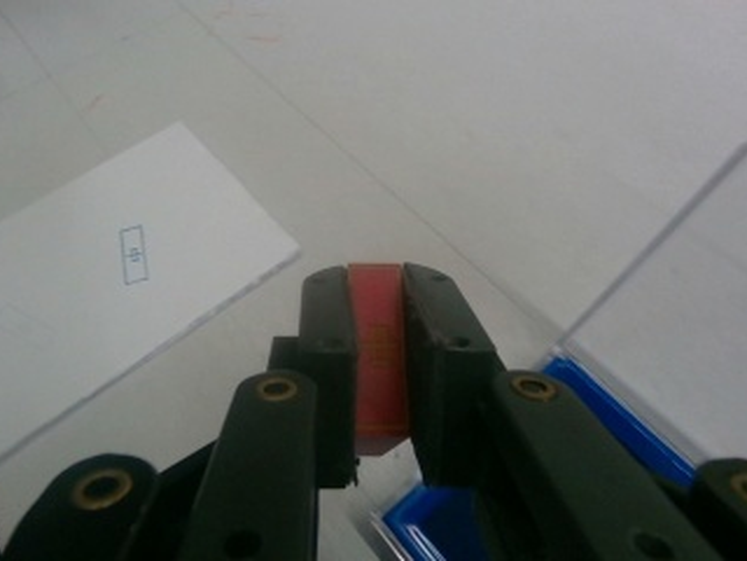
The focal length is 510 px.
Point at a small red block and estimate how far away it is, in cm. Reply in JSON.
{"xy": [379, 375], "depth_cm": 9.3}
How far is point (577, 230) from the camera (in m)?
0.215
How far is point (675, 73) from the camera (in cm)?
26.0
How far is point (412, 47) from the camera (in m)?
0.283
